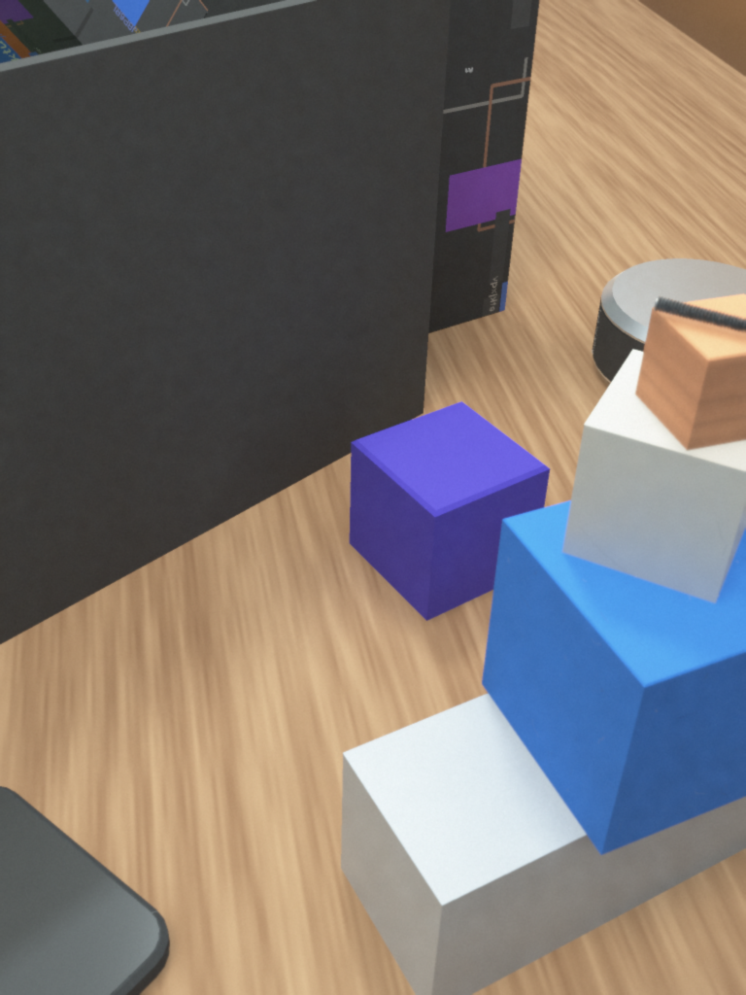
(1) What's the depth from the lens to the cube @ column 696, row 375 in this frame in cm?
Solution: approximately 20.6 cm
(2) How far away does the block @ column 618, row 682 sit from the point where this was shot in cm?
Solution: approximately 22.0 cm
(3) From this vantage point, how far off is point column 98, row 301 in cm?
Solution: approximately 31.9 cm
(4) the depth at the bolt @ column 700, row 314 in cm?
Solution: approximately 20.8 cm
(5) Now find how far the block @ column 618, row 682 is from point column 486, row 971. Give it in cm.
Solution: approximately 9.0 cm
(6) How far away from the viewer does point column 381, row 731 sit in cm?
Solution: approximately 33.0 cm
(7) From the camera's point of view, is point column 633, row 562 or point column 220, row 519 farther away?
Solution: point column 220, row 519
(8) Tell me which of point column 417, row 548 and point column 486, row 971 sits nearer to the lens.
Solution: point column 486, row 971
